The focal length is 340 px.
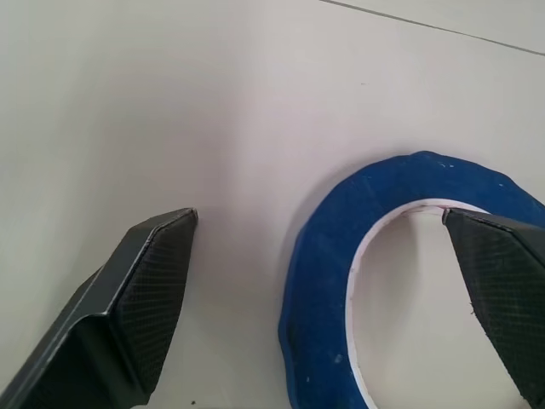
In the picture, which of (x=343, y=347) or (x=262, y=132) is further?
(x=262, y=132)

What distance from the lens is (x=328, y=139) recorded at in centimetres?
12.1

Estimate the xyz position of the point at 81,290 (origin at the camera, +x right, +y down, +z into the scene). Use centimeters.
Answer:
(-3.4, 1.6, 6.1)

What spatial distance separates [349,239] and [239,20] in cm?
9.5

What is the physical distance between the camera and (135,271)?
0.063 meters

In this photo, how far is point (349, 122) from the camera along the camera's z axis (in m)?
0.126

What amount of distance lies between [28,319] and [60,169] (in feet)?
0.136

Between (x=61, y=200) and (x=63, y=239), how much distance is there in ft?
0.038

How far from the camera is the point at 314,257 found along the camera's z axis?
0.093 m

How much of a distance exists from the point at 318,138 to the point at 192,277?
64 mm

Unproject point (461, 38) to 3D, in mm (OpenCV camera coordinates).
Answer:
(94, -81, 162)

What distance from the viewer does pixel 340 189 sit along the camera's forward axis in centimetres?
10.7

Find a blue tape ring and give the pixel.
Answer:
(324, 299)

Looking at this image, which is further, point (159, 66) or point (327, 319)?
point (159, 66)

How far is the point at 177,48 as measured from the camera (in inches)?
4.69

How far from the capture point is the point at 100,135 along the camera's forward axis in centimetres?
10.3

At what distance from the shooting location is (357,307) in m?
0.101
